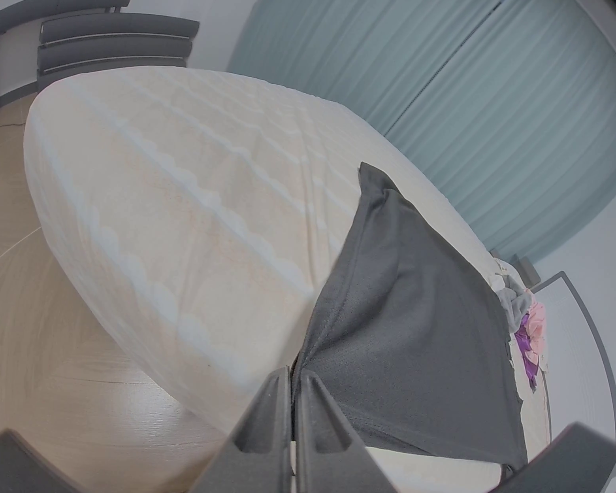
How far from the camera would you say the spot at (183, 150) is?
Estimated at 17cm.
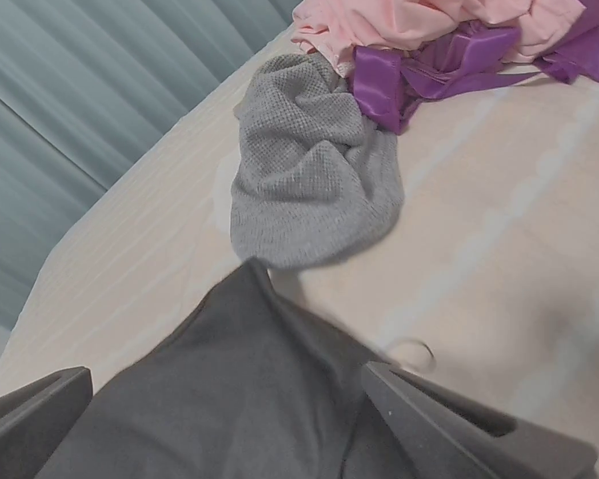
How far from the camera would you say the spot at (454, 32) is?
Estimated at 23cm.
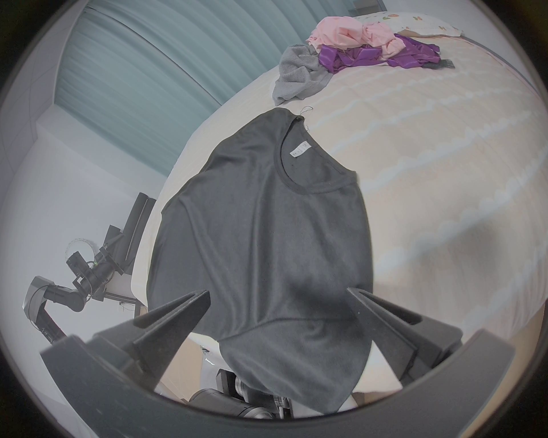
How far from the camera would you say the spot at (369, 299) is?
Estimated at 7cm.
